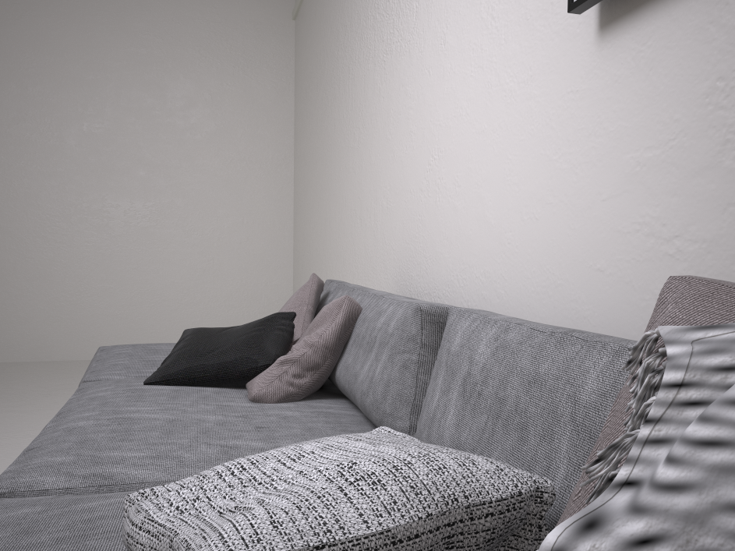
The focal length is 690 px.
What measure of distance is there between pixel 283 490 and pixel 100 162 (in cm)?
554

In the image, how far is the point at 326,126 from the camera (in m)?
4.51

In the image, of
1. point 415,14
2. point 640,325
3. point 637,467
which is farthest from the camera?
point 415,14

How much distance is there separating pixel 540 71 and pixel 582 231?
439 millimetres

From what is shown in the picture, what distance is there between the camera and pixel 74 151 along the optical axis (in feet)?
18.6

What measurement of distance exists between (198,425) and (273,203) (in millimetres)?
4543

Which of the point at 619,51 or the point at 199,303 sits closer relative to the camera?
the point at 619,51

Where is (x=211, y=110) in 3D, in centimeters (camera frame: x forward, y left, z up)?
(592, 131, 140)

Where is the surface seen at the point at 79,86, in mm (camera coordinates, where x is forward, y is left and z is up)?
(5681, 2305, 1520)

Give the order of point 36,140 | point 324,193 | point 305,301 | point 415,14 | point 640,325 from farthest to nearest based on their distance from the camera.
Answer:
point 36,140, point 324,193, point 415,14, point 305,301, point 640,325

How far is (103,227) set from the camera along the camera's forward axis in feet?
18.9

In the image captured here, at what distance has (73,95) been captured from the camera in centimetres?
567

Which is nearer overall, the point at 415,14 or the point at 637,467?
the point at 637,467

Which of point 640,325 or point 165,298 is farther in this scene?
point 165,298

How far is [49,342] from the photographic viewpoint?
5.68 meters

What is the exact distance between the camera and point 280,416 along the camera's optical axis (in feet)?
5.73

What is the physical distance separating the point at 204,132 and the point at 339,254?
97.0 inches

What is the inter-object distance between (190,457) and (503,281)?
2.96 ft

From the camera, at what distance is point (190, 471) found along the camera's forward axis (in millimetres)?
1370

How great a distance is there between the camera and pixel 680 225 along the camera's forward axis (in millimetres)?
1142

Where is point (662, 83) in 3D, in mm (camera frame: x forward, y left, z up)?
(1191, -519, 340)

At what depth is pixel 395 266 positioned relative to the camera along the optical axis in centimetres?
288

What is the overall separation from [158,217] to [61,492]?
4790 mm
